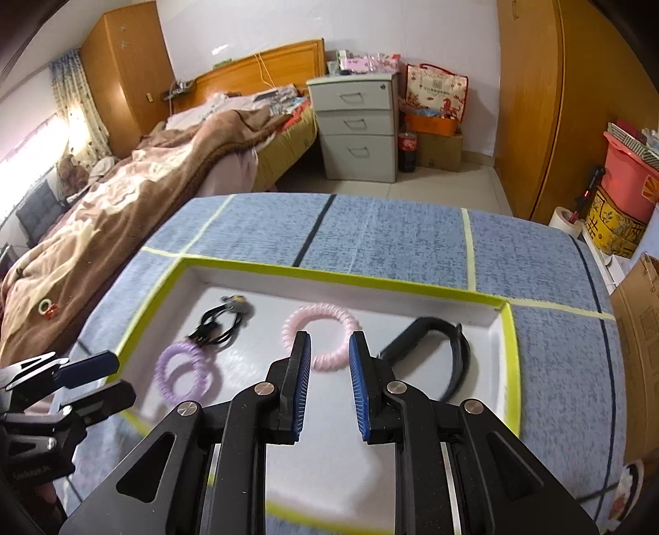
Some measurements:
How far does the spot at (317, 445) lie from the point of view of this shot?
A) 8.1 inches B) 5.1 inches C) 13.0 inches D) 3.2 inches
B) 5.1 inches
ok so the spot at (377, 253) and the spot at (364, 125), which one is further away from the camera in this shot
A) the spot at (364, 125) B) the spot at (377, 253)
A) the spot at (364, 125)
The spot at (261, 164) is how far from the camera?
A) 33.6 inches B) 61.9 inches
A) 33.6 inches
